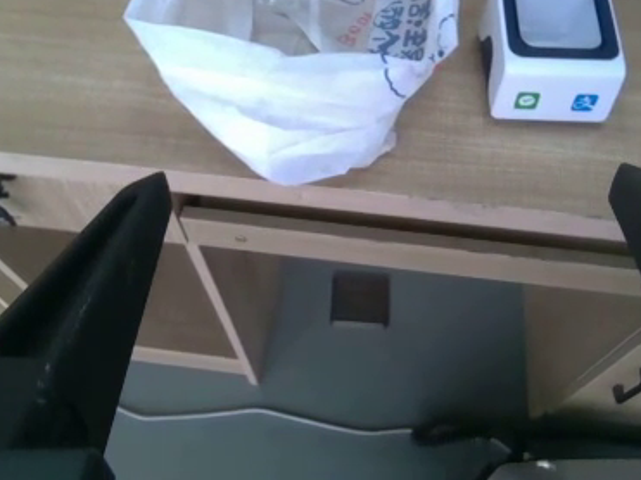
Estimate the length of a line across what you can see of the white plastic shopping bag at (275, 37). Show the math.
True size ≈ 22.9 cm
Opposite edges: (137, 37), (456, 37)
Size in the image = 456 − 137 = 319 px
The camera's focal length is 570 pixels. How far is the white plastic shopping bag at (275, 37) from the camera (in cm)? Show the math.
Distance from the camera = focal length × true size ÷ size in the image = 570 × 22.9 ÷ 319 = 40.9 cm
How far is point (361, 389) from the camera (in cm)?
104.5
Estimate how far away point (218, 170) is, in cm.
42.8
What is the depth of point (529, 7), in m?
0.444
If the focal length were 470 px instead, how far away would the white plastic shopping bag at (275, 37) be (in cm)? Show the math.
Distance from the camera = focal length × true size ÷ size in the image = 470 × 22.9 ÷ 319 = 33.7 cm
